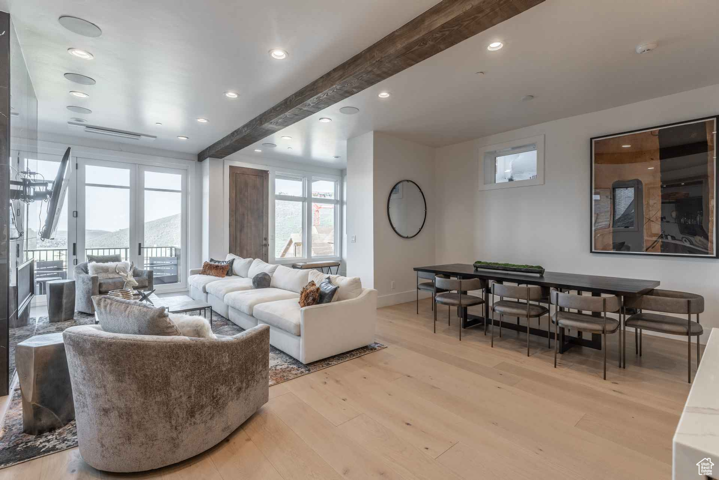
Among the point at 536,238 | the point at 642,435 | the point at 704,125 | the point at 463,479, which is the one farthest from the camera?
the point at 536,238

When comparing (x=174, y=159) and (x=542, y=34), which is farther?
(x=174, y=159)

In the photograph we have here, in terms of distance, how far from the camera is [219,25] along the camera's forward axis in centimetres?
274

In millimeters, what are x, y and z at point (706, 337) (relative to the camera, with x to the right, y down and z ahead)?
(3851, 1085, 3787)

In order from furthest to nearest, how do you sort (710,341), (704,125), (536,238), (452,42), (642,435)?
1. (536,238)
2. (704,125)
3. (452,42)
4. (642,435)
5. (710,341)

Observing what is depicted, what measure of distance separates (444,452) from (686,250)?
3.96 metres

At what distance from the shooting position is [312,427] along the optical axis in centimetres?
217

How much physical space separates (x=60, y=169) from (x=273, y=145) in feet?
12.2

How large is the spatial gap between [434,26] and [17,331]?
4.11m

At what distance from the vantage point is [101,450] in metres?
1.72

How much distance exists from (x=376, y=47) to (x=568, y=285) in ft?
9.14

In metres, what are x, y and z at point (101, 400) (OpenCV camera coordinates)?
(-1.28, 0.79, 1.69)

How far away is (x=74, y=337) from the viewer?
5.51 feet

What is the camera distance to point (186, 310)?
11.9ft

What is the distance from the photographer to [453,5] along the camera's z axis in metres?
2.37

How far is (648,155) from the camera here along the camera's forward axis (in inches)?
163

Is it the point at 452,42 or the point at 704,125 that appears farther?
the point at 704,125

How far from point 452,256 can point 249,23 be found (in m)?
4.88

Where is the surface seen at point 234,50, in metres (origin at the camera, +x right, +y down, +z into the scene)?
(-1.13, -1.72, 3.10)

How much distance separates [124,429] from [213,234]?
568cm

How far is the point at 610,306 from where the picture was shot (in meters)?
2.86

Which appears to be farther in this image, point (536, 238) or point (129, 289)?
point (536, 238)

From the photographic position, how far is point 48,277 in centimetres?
565
